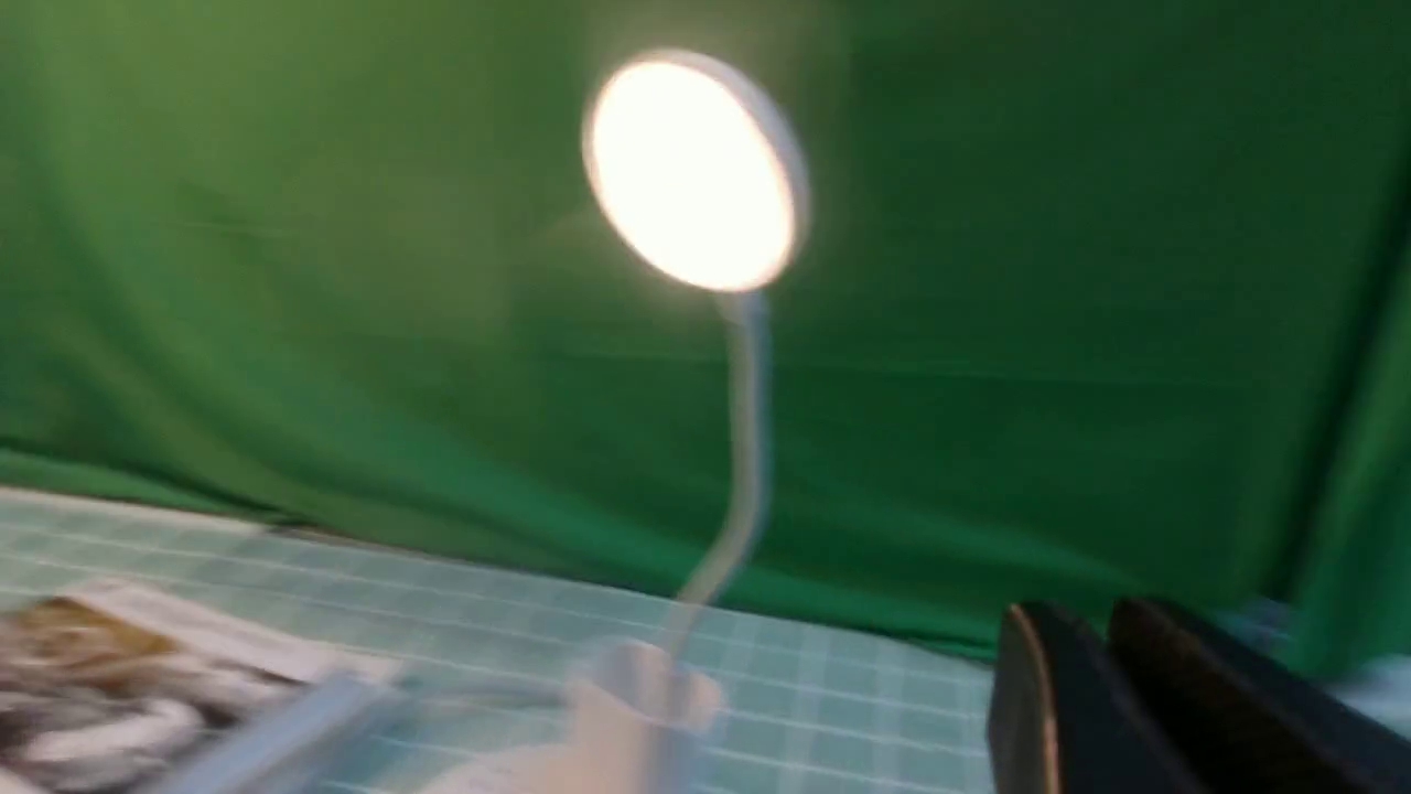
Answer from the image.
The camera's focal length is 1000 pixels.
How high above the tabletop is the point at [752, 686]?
Approx. 0 millimeters.
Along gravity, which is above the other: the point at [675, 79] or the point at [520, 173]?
The point at [675, 79].
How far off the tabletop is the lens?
Approx. 327 millimeters.
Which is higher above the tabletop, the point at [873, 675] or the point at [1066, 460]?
The point at [1066, 460].
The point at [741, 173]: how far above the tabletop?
Approx. 307 millimeters.
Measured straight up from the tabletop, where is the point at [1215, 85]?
Approx. 367 millimeters.
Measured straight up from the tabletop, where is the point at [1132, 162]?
Approx. 323 millimeters.
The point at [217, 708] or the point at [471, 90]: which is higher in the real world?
The point at [471, 90].
